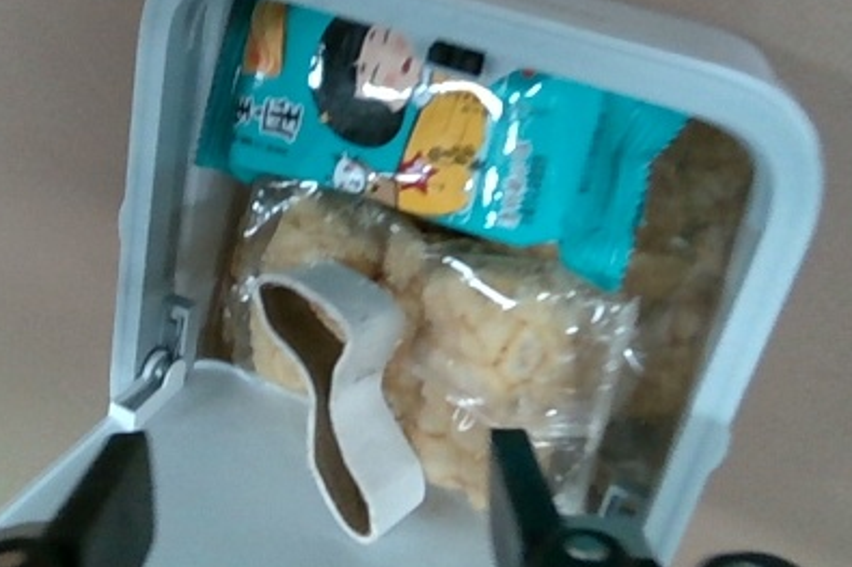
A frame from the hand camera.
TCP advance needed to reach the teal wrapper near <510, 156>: 3.0 centimeters
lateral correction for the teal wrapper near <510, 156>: Right
